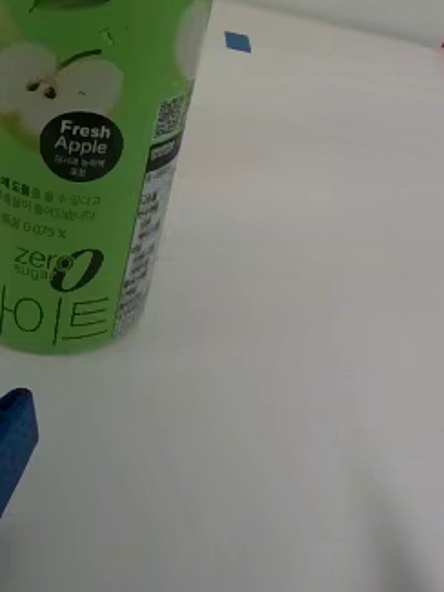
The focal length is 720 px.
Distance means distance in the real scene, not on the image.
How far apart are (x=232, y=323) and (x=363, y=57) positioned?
0.378 metres

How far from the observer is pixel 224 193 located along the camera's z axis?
1.144ft

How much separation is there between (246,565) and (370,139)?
0.307 meters

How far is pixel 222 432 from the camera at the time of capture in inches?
9.27

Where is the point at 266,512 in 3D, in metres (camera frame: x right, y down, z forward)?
(0.013, 0.062, 0.217)

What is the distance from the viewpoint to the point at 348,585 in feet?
0.670

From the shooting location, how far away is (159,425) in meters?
0.233

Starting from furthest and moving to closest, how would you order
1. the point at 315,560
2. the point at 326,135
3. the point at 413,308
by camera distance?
the point at 326,135 → the point at 413,308 → the point at 315,560

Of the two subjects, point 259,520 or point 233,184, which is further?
point 233,184

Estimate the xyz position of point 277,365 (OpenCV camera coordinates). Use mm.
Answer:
(21, 24, 265)

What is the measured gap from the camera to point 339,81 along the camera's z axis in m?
0.509

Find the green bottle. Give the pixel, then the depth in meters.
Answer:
[73, 68], 0.177 meters

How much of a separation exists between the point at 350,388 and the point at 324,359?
15mm

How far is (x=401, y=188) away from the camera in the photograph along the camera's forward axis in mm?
397

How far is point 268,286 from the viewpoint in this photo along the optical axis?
0.299 meters

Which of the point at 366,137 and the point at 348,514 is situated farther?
the point at 366,137

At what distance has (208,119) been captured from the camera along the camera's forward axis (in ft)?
1.337

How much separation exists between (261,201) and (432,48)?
39.1 centimetres
